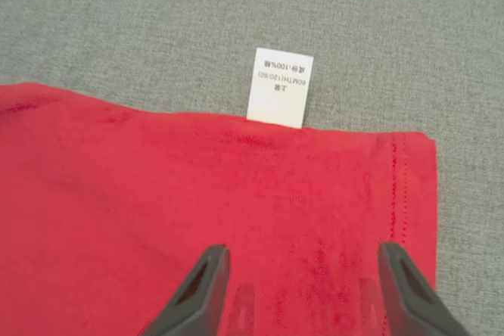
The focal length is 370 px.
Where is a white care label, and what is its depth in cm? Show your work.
Location: (281, 67)
Opposite edges: (273, 123), (285, 52)
Apparent size = √((285 − 273)² + (123 − 52)²) = 72 px
Actual size ≈ 3.1 cm
Distance = focal length × actual size ÷ apparent size = 370 × 3.1 ÷ 72 = 15.9 cm
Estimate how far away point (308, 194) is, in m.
0.161
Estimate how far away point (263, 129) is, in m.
0.169
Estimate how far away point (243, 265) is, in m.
0.154
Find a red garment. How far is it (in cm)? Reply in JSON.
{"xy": [26, 203], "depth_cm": 16.3}
